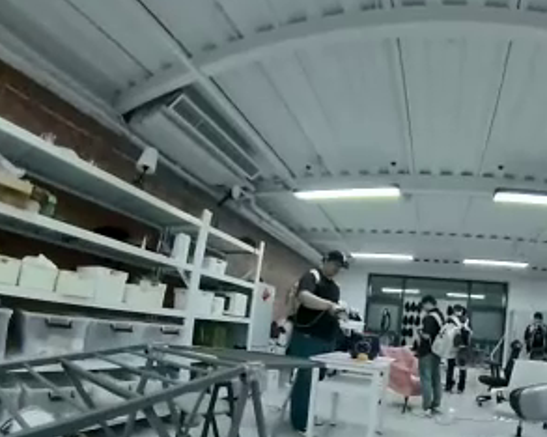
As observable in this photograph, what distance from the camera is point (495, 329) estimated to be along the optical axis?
3.669 metres

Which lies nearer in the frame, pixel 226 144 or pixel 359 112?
pixel 359 112

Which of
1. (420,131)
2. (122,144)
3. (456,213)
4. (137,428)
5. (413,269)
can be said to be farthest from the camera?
(413,269)

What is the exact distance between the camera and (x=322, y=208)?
4.587 m

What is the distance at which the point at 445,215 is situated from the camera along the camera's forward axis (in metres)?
3.681

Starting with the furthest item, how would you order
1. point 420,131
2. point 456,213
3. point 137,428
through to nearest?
point 456,213 → point 420,131 → point 137,428

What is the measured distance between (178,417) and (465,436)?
2732 millimetres

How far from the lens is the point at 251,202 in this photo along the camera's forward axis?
3971 mm

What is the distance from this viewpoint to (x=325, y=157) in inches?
129.28

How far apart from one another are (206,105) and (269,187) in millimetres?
1450

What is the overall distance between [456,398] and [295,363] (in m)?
4.138

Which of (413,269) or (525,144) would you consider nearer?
(525,144)

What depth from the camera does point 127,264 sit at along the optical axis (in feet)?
9.089

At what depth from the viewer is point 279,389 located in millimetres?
3629

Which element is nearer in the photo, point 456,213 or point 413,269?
point 456,213

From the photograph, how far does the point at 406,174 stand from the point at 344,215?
5.560 feet

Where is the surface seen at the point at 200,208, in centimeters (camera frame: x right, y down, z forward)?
(-89.4, -14.0, 369.0)

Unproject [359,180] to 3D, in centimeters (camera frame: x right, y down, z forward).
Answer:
(99.2, -48.8, 335.1)

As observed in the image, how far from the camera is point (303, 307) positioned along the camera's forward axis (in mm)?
2488

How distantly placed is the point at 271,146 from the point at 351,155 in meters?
0.897

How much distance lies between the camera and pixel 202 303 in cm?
274.6

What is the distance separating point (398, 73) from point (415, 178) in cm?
138.7

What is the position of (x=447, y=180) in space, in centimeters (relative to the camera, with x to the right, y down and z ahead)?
(185.2, -52.6, 279.7)
